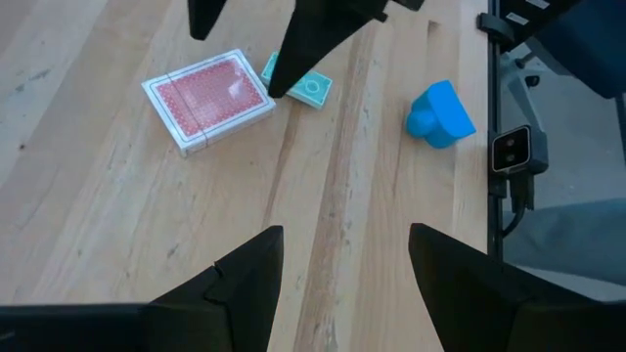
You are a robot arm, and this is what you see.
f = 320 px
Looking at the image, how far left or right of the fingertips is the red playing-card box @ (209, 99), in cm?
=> 10.0 centimeters left
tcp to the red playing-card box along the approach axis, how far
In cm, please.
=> ~17.6 centimeters
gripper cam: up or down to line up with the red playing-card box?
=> up
